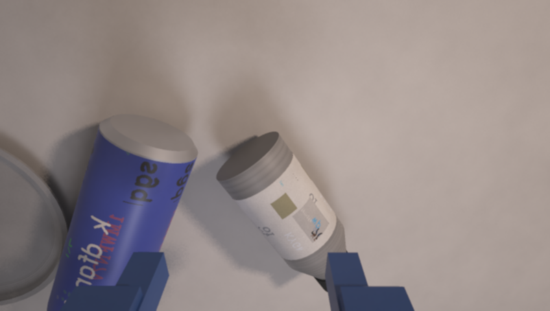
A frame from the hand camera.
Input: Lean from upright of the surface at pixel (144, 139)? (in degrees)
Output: 0 deg
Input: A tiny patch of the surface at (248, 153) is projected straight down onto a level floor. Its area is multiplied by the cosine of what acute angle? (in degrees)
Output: 90 deg
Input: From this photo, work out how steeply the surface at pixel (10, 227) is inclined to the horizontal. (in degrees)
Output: 0 deg
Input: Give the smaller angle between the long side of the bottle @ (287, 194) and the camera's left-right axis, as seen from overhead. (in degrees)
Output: 56 deg
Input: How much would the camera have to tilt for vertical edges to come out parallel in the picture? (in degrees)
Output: 70 deg
